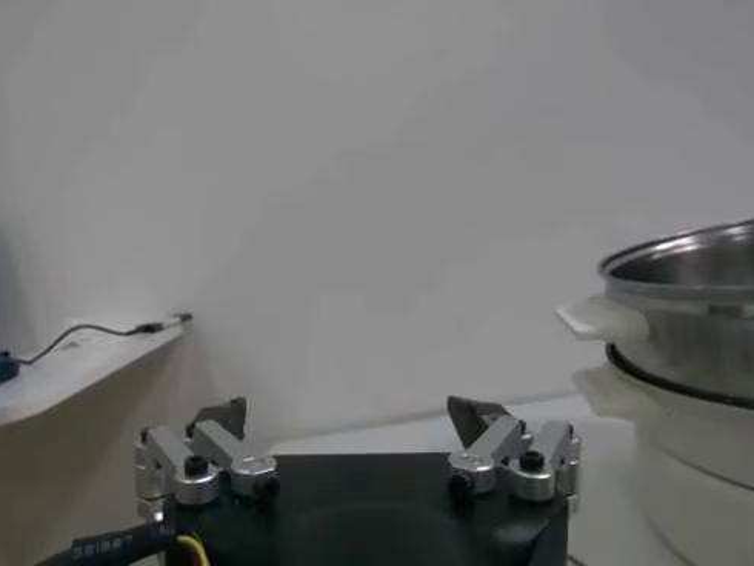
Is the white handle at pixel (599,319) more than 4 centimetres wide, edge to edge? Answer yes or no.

Yes.

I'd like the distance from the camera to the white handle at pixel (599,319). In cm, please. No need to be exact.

37 centimetres.

